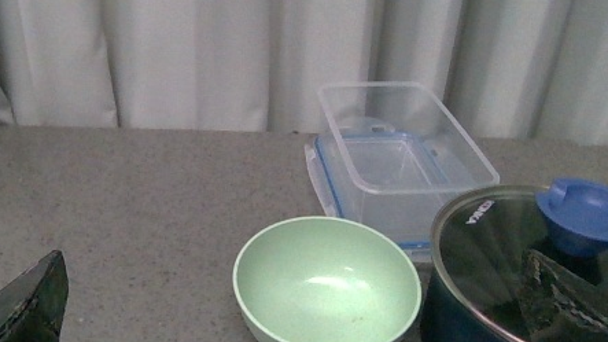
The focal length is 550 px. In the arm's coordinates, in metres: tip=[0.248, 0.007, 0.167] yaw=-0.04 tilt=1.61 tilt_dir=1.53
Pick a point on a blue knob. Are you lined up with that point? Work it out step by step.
Blue knob: at (592, 214)
Spot straight below the gripper: below the image
Gap right in the image ≈ 0.206 m
Gap up in the image ≈ 0.195 m
Image right, in the arm's axes = (cos(yaw), sin(yaw)) = (cos(-0.04), sin(-0.04)) = (0.999, -0.040)
Image up, in the arm's axes = (-sin(yaw), cos(yaw)) = (0.040, 0.999)
Move = gap right × image right + gap up × image up = 0.206 × (0.999, -0.040) + 0.195 × (0.040, 0.999) = (0.214, 0.187) m
Target = tip + move = (0.248, 0.007) + (0.214, 0.187) = (0.462, 0.194) m
Distance to move = √(0.214² + 0.187²) = 0.284 m
Lined up (within 0.02 m)? 0.284 ≥ 0.02, so no
